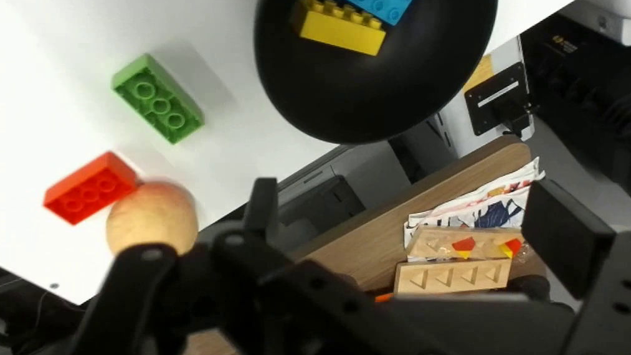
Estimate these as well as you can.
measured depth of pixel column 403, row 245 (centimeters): 71
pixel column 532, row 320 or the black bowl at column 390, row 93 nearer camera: pixel column 532, row 320
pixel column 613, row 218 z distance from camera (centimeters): 123
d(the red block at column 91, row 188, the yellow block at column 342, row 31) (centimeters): 23
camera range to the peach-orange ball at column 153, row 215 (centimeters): 36
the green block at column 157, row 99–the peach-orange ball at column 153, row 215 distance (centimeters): 9
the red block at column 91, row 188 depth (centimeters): 36
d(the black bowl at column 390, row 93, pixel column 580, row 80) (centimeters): 98
